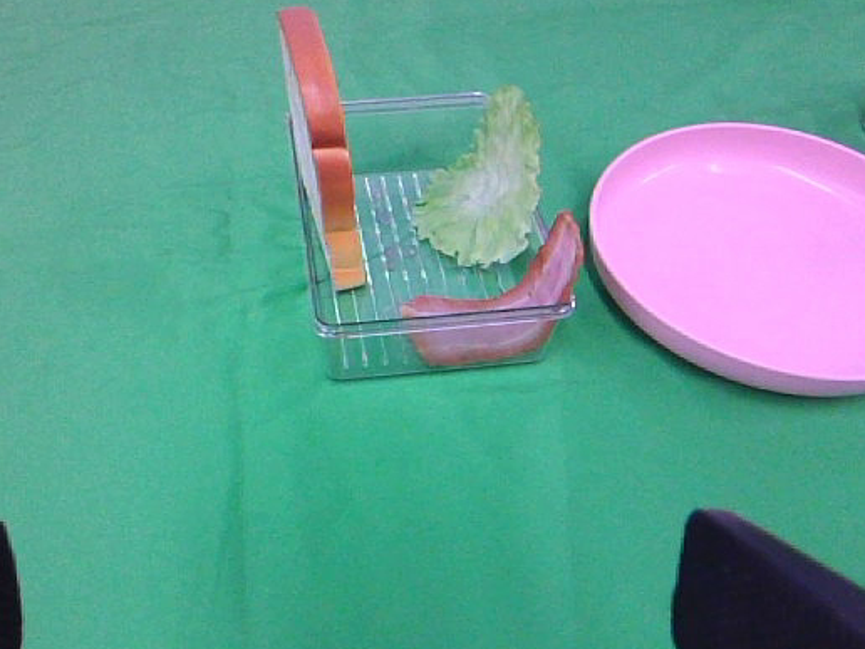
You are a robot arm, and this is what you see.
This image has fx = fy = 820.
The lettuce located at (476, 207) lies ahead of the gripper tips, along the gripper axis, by 413 millimetres.
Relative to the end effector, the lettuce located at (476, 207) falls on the right.
